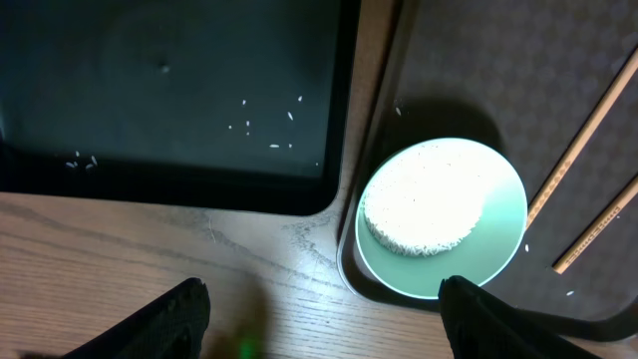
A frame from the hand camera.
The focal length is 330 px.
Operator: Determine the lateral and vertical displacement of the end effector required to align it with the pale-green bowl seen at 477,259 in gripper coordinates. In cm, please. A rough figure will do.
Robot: 12 cm right and 10 cm down
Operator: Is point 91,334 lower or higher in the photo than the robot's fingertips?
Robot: lower
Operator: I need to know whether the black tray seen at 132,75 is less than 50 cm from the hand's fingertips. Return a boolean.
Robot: true
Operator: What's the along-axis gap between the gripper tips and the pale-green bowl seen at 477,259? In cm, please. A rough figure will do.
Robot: approx. 13 cm
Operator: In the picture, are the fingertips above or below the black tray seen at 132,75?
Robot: below
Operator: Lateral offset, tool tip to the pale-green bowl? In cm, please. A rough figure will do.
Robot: 12 cm right
